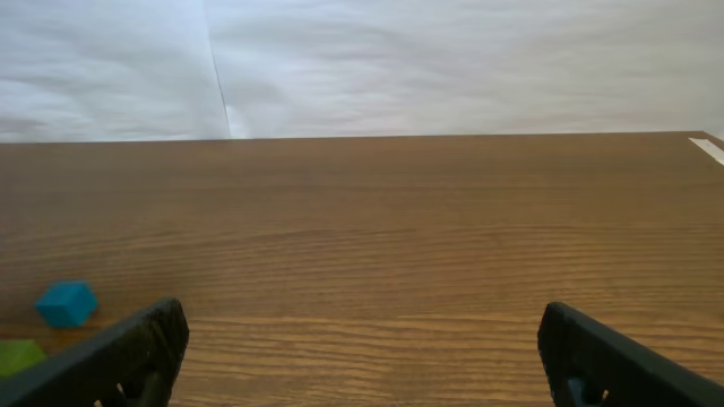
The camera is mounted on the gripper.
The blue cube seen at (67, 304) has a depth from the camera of 11.8 inches.
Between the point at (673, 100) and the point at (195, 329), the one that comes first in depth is the point at (195, 329).
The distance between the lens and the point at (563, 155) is 21.6 inches.
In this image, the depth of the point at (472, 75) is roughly 22.4 inches.
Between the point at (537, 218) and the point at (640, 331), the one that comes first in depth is the point at (640, 331).
